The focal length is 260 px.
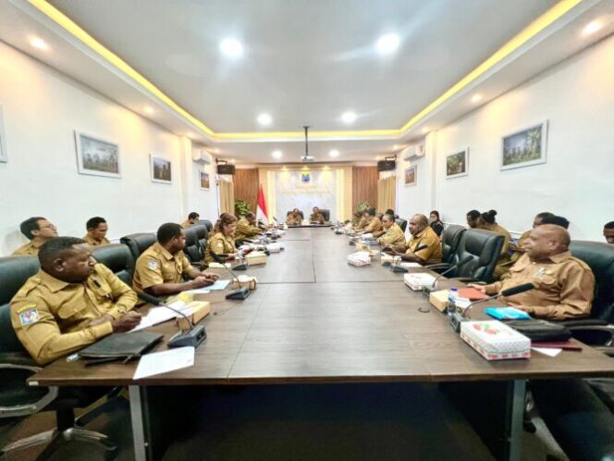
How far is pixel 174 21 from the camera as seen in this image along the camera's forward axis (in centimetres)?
242

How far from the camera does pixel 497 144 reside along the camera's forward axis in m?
4.09

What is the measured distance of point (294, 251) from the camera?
3555 mm

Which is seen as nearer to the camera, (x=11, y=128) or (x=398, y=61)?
(x=11, y=128)

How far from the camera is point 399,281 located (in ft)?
6.72

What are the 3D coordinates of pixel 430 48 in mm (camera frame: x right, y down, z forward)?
(1379, -2030, 2943)

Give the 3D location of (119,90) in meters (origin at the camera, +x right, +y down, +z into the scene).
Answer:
(-2.51, -1.88, 3.54)

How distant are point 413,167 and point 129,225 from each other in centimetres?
670

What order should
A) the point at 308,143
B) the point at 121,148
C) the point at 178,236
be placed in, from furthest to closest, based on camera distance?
1. the point at 308,143
2. the point at 121,148
3. the point at 178,236

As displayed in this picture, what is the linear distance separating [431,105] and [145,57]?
459 centimetres

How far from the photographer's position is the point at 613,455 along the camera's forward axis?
2.91 feet

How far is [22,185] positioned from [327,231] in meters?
4.72

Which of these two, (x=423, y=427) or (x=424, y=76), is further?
(x=424, y=76)

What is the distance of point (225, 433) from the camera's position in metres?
1.54

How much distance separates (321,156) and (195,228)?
599cm

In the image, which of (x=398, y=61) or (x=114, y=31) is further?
(x=398, y=61)

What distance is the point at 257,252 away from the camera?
3.06 metres

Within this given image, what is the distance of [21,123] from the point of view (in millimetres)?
2627

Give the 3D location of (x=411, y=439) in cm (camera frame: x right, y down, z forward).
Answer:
(58, 117, 148)

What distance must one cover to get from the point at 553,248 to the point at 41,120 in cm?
470

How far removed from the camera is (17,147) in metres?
2.58

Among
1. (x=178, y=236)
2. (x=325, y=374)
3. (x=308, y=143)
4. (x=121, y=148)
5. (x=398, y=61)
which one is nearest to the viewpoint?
(x=325, y=374)

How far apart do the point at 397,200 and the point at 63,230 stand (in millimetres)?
8129
